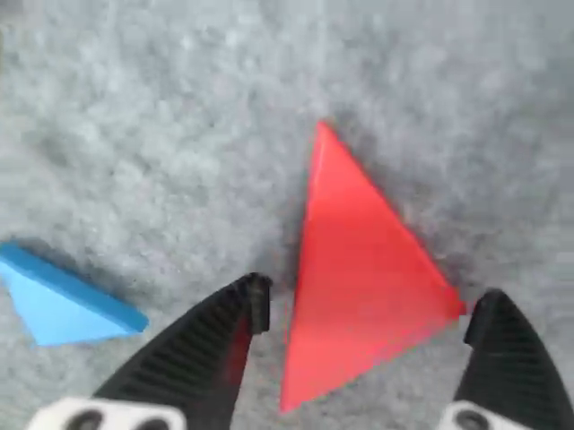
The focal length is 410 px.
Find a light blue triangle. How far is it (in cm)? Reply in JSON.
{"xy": [63, 299], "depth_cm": 12.0}
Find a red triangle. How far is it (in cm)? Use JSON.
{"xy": [359, 261], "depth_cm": 11.1}
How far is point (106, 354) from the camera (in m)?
0.14
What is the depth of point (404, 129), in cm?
9.9
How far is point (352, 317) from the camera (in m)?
0.12
